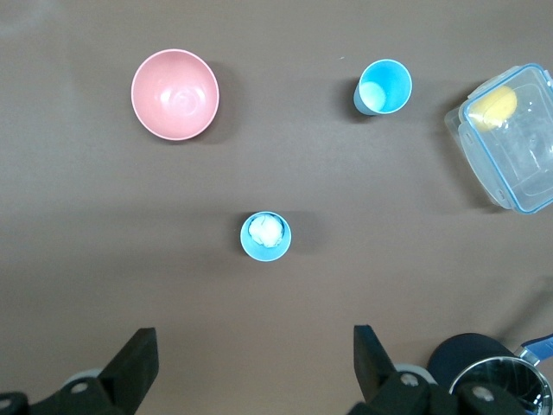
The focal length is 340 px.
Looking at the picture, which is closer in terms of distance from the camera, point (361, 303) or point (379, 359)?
point (379, 359)

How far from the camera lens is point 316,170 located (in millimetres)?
573

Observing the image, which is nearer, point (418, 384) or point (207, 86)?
point (418, 384)

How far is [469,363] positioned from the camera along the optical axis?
53.4cm

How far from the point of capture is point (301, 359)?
0.615 metres

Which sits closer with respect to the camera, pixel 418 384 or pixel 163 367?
pixel 418 384

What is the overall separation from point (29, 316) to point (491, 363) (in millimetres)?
809

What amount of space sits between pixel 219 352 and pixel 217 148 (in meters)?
0.369

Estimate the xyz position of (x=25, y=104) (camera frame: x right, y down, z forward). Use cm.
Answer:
(-42.5, -17.6, 55.6)

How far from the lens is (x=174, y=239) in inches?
23.09

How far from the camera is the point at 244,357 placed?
24.17 inches

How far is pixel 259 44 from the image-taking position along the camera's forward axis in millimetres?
547

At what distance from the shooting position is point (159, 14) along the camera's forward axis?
0.540m

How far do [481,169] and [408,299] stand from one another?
253 mm

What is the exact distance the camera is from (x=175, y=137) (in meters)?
0.528

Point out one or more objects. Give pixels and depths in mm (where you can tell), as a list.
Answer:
- pink bowl (175, 93): 543 mm
- clear container (518, 165)

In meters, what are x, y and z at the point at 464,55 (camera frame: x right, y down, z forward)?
(0.309, -0.254, 0.550)

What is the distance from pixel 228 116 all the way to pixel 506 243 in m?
0.536
